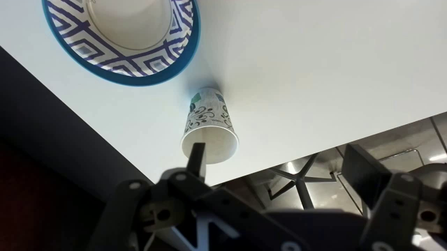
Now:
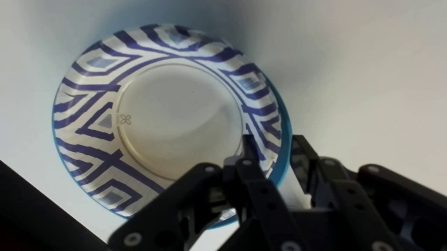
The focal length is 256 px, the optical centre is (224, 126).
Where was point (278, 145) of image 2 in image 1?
[190, 22]
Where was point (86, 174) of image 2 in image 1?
[67, 30]
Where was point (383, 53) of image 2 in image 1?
out of view
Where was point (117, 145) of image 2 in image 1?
[86, 17]
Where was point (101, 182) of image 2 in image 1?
[77, 38]
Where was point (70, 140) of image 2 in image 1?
[56, 4]
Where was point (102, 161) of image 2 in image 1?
[76, 25]
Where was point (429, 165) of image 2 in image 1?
[297, 61]
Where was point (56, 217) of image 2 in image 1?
[16, 113]
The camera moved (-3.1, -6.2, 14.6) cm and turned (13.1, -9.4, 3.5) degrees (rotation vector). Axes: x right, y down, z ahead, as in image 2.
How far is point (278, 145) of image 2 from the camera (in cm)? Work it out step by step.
In image 1: (190, 22)
Lens distortion: small
Corrected for the turn = (190, 22) rotated by (-13.1, 9.4, -3.5) degrees = (229, 87)
Parallax in y = 87 - 145 = -58 px
Pixels from centre = 87 - 126 = -39 px
Depth = (focal length * move down - pixels from centre * move ahead) / parallax = (256 * (-6.2) - (-39) * 14.6) / (-58) = (-1587.2 - (-569.4)) / (-58) = -1017.8 / (-58) = 17.5 cm
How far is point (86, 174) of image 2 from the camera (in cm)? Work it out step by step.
In image 1: (67, 30)
Lens distortion: small
Corrected for the turn = (67, 30) rotated by (-13.1, 9.4, -3.5) degrees = (123, 105)
Parallax in y = 105 - 174 = -69 px
Pixels from centre = 105 - 126 = -21 px
Depth = (focal length * move down - pixels from centre * move ahead) / parallax = (256 * (-6.2) - (-21) * 14.6) / (-69) = (-1587.2 - (-306.6)) / (-69) = -1280.6 / (-69) = 18.6 cm
